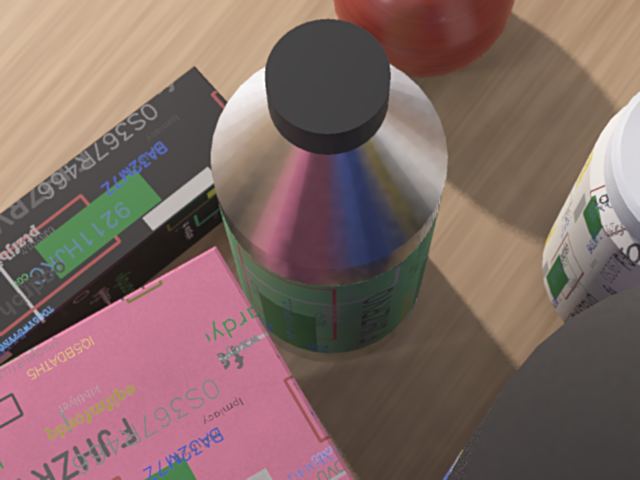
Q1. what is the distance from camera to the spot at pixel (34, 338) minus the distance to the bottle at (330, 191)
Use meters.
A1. Approximately 0.102 meters.

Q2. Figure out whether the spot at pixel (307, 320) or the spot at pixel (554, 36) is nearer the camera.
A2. The spot at pixel (307, 320) is closest.

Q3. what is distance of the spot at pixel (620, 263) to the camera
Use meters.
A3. Approximately 0.358 meters.

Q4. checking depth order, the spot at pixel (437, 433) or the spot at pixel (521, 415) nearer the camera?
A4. The spot at pixel (521, 415) is the nearer one.

